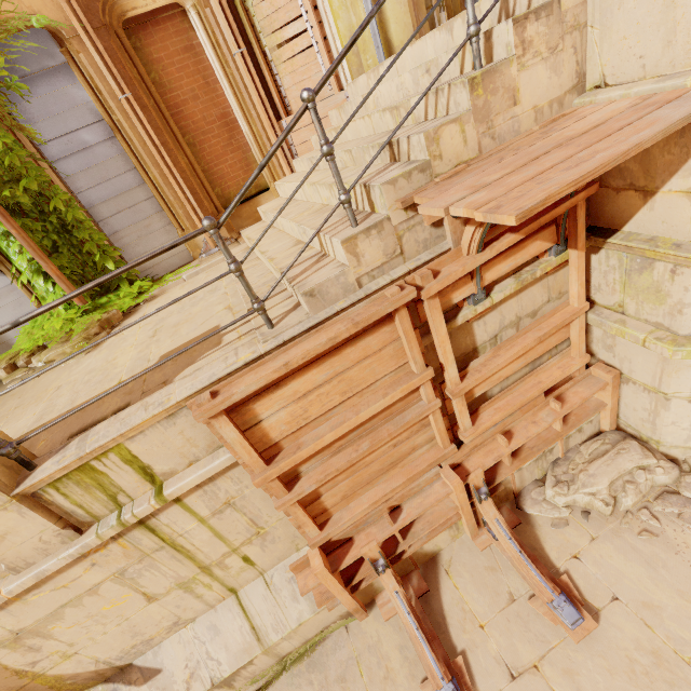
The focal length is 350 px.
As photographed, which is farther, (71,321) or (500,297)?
(71,321)

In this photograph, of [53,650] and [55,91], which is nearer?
[53,650]

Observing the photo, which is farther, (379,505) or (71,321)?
(71,321)

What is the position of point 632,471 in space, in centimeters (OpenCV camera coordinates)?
(342, 150, 412)

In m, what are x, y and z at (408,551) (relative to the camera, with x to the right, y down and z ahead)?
(0.74, 2.43, 4.07)

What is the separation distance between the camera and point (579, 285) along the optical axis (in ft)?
12.1

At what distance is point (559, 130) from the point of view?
2.67m

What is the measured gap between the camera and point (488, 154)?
9.42 feet

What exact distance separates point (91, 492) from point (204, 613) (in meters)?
2.16

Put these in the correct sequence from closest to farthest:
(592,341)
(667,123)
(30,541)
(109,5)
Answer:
(667,123) < (30,541) < (592,341) < (109,5)

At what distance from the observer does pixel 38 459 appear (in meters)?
2.74

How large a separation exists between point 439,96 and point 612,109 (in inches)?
51.3

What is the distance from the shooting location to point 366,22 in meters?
2.36

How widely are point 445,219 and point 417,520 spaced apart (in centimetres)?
337

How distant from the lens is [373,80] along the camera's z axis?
17.3 feet

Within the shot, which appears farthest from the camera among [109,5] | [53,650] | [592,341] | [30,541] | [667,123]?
[109,5]

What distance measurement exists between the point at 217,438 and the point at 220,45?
23.9 ft

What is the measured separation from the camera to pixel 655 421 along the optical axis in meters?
4.08

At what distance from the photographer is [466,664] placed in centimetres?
354

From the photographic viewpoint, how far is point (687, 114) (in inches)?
76.8

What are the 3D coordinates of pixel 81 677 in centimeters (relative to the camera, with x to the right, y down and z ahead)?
(-272, 343, 357)

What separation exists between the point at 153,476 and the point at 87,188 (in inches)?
241

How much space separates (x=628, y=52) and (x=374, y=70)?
353 centimetres
